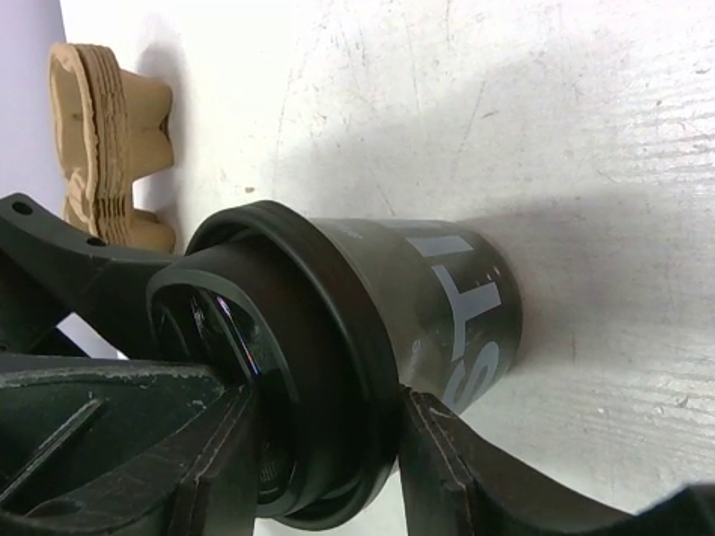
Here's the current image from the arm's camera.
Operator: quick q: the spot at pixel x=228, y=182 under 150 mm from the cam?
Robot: no
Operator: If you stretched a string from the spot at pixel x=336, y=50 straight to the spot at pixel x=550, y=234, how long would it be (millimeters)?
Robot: 137 mm
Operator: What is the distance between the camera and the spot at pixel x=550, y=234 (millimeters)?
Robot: 193 mm
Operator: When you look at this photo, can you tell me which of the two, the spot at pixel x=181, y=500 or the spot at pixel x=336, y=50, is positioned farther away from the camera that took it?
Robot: the spot at pixel x=336, y=50
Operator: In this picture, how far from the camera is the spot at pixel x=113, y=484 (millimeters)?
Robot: 79 mm
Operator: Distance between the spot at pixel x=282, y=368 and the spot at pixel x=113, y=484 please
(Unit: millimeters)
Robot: 50 mm
